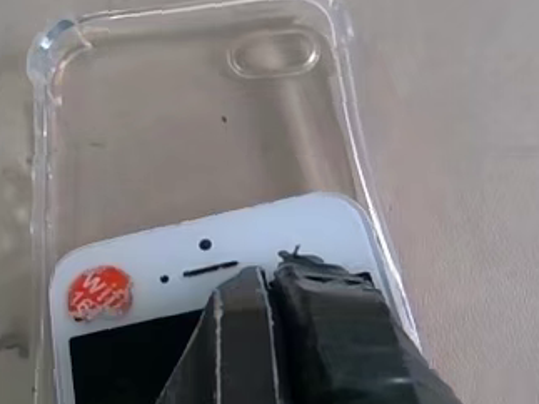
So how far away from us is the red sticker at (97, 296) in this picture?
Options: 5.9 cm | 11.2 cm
11.2 cm
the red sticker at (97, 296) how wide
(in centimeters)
1.1 cm
